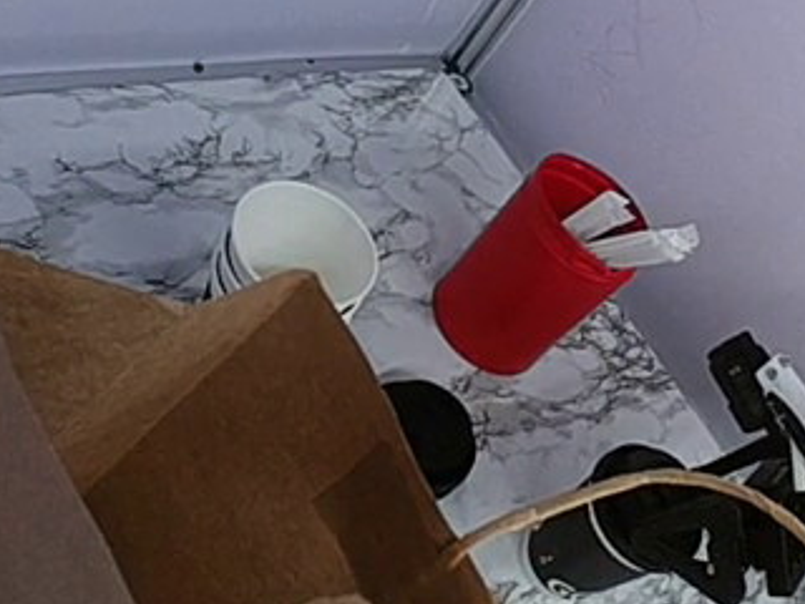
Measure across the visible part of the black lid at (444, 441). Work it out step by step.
Physical span ≈ 7.8 cm
Edge pixels: (416, 380), (462, 481)
Span in the image = √((462 - 416)² + (481 - 380)²) = 111 px
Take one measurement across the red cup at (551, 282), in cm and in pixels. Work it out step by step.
Physical span ≈ 9.7 cm
Edge pixels: (492, 223), (584, 315)
Span in the image = √((584 - 492)² + (315 - 223)²) = 130 px
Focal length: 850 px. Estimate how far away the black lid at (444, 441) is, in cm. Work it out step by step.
Distance = focal length × physical span / span in the image = 850 × 7.8 / 111 = 59.7 cm
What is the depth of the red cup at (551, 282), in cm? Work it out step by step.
Distance = focal length × physical span / span in the image = 850 × 9.7 / 130 = 63.4 cm
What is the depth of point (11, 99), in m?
0.596
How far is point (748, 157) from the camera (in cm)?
78.4
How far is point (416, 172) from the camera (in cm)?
79.4
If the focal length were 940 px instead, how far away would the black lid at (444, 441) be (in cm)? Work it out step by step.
Distance = focal length × physical span / span in the image = 940 × 7.8 / 111 = 66.1 cm
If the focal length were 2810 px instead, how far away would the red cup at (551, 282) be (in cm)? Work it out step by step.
Distance = focal length × physical span / span in the image = 2810 × 9.7 / 130 = 209.7 cm
